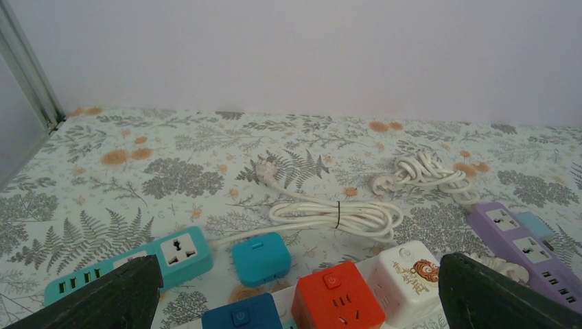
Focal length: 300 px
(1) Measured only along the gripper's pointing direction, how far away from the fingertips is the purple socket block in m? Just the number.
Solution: 0.272
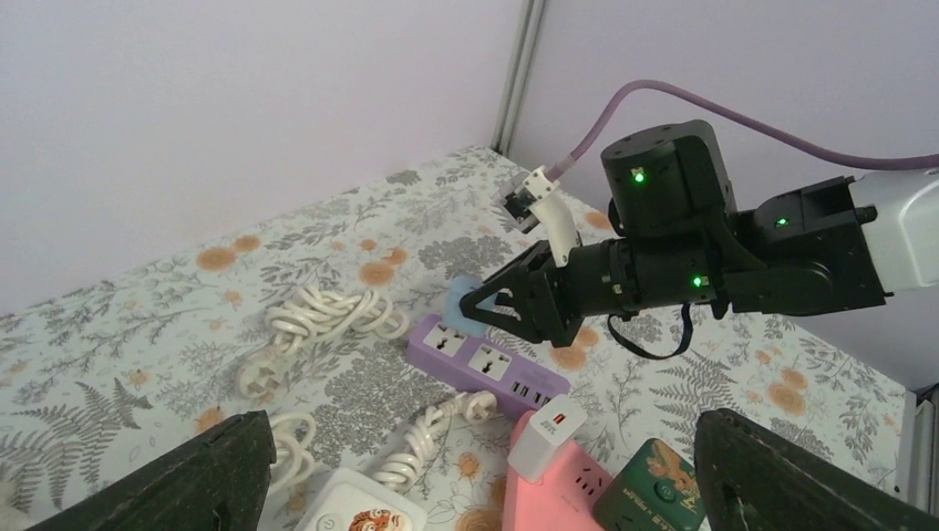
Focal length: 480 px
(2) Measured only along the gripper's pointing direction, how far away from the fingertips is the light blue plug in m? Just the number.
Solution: 0.323
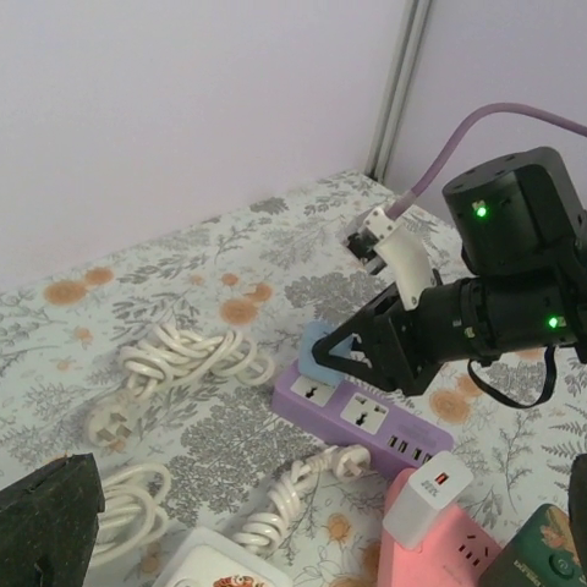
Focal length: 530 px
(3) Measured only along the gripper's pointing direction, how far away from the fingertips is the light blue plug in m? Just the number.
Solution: 0.317
